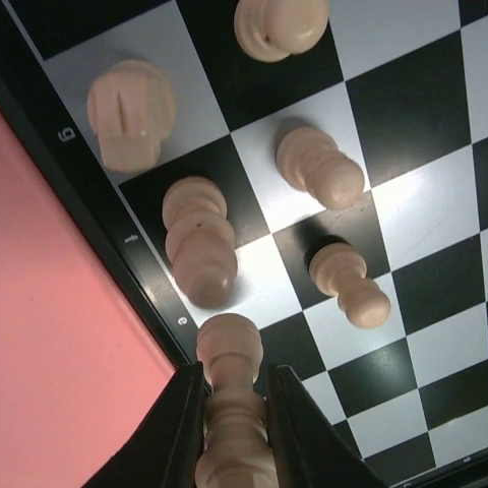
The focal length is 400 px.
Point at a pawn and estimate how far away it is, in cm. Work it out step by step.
Location: (337, 268)
Edge pixels: (319, 250), (385, 320)
Apparent span = √((385 - 319)² + (320 - 250)²) = 96 px
Physical span ≈ 2.8 cm
Distance from the camera = focal length · physical span / apparent span = 400 · 2.8 / 96 = 11.7 cm
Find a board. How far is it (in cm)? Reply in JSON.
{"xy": [438, 94], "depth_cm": 10.5}
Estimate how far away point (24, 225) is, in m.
0.116
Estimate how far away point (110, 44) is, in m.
0.087
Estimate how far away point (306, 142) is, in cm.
9.7
